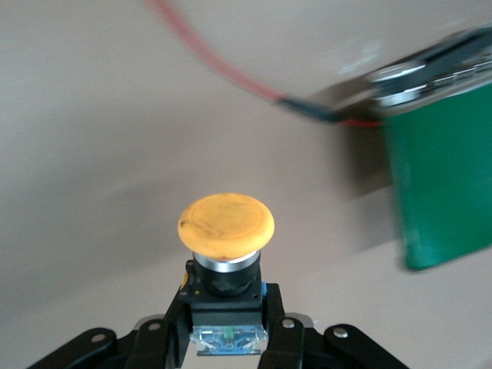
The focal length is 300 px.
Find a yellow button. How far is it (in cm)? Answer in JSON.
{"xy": [226, 226], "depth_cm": 11.5}
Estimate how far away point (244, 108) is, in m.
0.252
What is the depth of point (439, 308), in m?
0.400
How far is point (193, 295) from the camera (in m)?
0.130
